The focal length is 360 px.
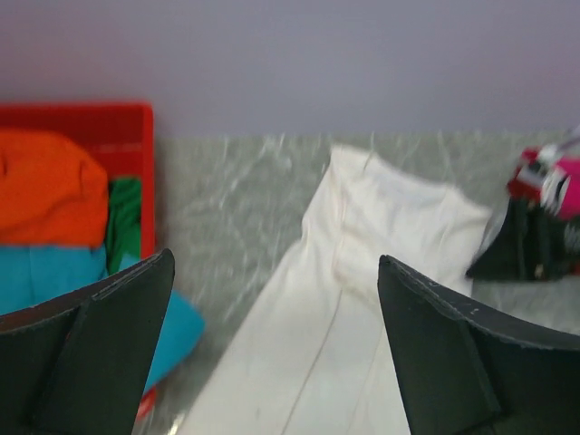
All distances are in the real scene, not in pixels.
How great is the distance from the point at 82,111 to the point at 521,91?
78.2cm

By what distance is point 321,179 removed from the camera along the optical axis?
60.0cm

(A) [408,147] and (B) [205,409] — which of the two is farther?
(A) [408,147]

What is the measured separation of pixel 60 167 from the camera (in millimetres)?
440

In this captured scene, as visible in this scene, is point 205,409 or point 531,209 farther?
point 531,209

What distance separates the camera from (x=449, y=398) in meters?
0.08

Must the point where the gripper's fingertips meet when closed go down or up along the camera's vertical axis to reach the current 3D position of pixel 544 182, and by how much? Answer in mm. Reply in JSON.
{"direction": "up", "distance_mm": 65}

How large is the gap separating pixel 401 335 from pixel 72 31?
21.50 inches

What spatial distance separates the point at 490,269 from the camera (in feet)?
1.52

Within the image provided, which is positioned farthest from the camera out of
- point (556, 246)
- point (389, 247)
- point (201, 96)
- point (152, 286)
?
point (201, 96)

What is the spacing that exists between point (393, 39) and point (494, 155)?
1.091 feet

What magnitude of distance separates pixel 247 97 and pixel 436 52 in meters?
0.32

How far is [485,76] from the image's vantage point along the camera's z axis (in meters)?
0.64

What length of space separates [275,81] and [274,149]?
0.380 ft

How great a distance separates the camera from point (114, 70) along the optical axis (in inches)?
20.01

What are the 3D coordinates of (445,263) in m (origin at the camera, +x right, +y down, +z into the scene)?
(0.235, 0.065, 0.530)

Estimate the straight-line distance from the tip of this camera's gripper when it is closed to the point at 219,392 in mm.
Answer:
302

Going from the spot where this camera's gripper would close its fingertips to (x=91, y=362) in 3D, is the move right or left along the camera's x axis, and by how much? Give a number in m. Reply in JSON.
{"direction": "left", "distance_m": 0.044}

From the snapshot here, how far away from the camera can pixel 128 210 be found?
46.5 centimetres

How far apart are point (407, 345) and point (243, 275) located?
37.8cm

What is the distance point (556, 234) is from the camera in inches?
16.27

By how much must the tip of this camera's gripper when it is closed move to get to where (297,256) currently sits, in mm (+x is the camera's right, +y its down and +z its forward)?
(18, 34, 349)

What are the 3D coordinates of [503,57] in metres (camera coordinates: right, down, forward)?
(0.375, -0.283, 0.612)

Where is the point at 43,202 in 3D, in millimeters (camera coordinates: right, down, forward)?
(-286, -20, 411)

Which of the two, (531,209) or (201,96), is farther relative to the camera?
(201,96)

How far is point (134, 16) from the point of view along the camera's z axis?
45.6 cm

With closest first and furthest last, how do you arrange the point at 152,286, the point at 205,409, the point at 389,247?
the point at 152,286 → the point at 205,409 → the point at 389,247
